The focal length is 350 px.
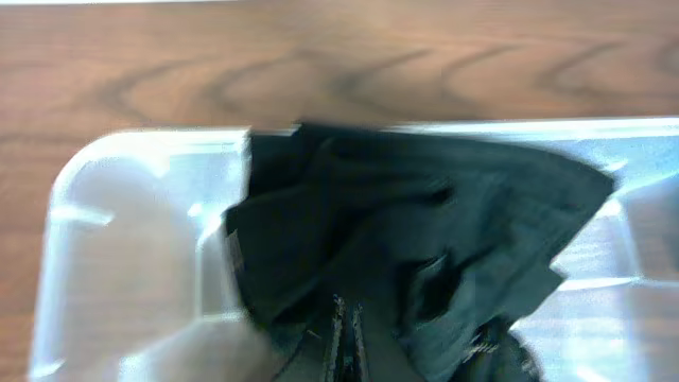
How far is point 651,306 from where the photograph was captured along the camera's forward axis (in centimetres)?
29.2

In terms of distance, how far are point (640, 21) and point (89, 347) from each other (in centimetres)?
60.7

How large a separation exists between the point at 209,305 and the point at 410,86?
0.26 m

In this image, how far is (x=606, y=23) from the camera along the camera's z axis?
373 millimetres

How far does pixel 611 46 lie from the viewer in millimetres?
365

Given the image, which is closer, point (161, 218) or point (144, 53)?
point (161, 218)

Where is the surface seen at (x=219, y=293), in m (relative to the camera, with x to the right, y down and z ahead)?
(-0.092, 0.076, 0.257)

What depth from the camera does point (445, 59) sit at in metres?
0.34

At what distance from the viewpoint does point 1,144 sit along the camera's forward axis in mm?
274

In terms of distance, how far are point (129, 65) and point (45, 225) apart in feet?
0.49

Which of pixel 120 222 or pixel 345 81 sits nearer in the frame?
pixel 120 222

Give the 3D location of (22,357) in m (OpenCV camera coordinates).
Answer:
(-0.222, 0.115, 0.238)

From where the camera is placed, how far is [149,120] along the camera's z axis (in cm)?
28.9

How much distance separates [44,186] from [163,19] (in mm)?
176

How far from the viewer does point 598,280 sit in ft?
0.96

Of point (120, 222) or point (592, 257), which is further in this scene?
point (592, 257)

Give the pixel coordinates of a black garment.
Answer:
(424,233)

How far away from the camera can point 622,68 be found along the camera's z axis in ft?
1.18
